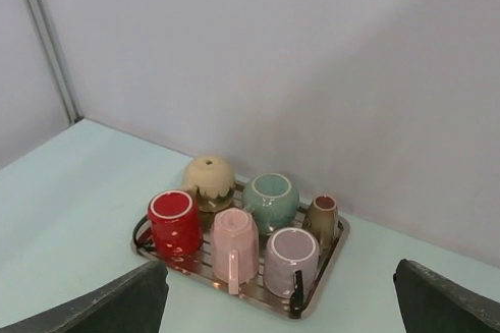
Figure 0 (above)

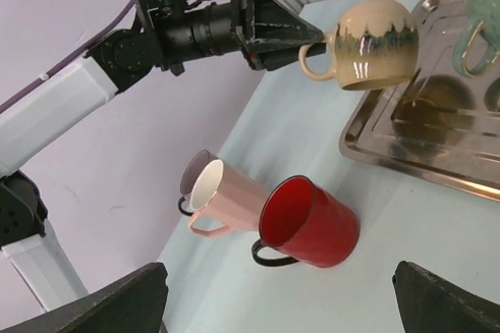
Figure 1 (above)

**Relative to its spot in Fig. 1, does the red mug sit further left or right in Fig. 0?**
left

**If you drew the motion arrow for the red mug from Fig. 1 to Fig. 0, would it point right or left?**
left

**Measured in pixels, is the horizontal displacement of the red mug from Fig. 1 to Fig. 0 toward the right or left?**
left

